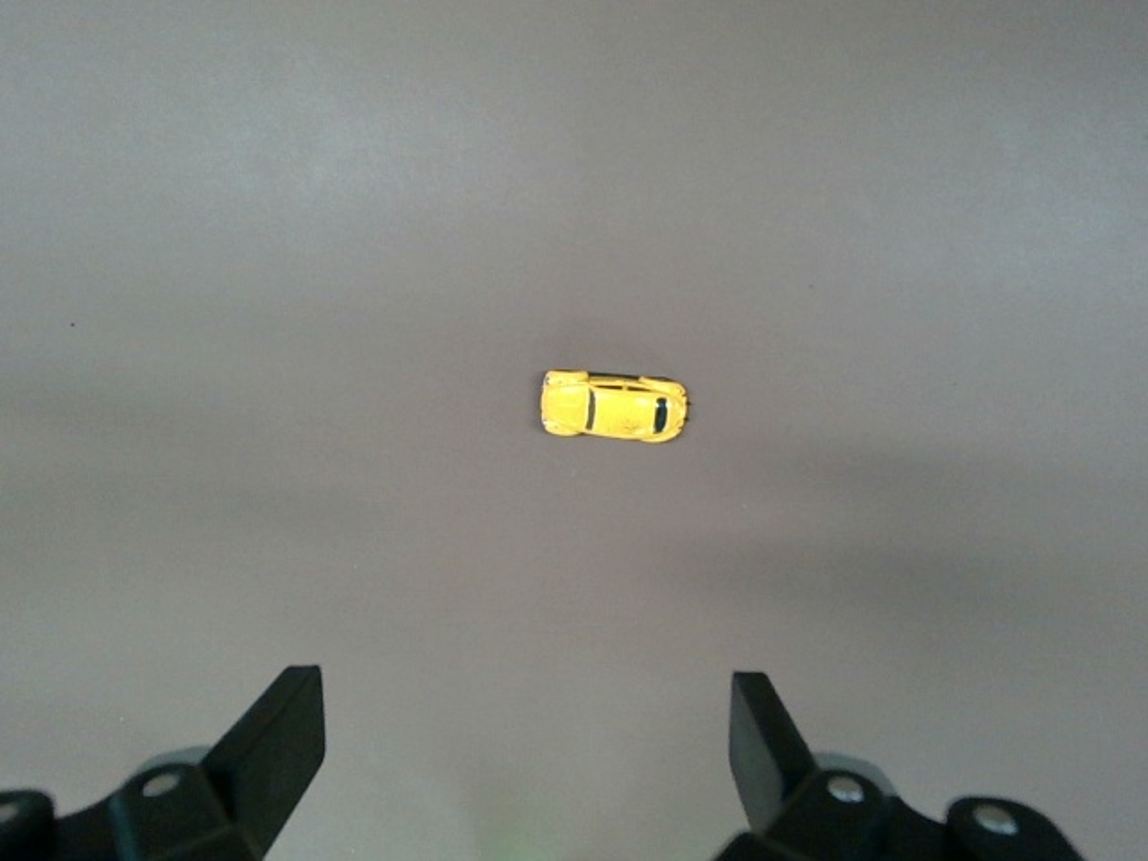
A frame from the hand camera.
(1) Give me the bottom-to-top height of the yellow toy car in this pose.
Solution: About 3.6 cm
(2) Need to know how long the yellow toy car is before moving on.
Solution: About 10.5 cm
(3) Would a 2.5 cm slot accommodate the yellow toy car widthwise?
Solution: Nope
